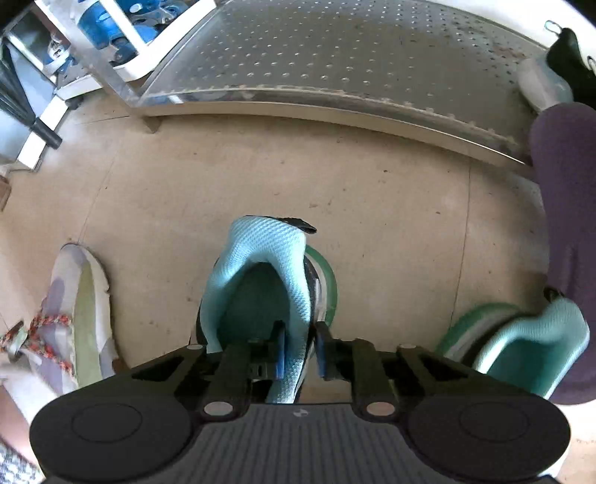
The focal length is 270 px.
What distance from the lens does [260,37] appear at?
0.892 feet

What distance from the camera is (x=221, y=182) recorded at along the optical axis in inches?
11.05

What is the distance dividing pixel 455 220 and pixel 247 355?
0.232m

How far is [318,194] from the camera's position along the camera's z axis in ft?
0.848

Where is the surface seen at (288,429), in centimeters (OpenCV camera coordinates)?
(-0.2, 3.5, 4.8)

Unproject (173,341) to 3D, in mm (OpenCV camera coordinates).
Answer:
(-126, 83, 245)

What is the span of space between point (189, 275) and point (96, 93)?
0.569 metres

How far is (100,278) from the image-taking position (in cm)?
24.7

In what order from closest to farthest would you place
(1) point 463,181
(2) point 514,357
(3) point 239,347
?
(3) point 239,347, (2) point 514,357, (1) point 463,181

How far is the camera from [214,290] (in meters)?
0.130

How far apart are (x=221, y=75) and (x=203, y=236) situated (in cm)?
19.2

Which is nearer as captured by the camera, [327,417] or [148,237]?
[327,417]

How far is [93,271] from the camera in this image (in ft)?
0.790

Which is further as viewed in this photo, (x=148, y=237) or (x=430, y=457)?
(x=148, y=237)

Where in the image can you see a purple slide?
[566,223]

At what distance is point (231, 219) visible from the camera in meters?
0.266

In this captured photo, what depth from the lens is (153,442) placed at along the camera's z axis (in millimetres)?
39

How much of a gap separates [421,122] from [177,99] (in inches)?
10.66
